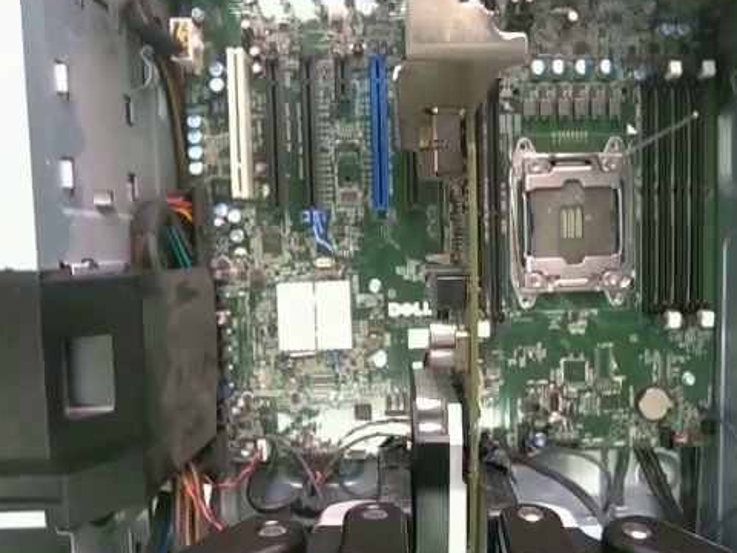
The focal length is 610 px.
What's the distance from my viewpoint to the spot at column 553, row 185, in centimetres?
35.7 centimetres
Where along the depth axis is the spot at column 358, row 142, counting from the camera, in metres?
0.366 metres
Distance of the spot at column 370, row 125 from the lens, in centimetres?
36.3 centimetres
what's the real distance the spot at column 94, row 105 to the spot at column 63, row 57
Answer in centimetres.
2.8 centimetres
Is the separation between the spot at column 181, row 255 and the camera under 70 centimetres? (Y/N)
Y
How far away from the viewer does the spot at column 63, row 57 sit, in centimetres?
25.5 centimetres
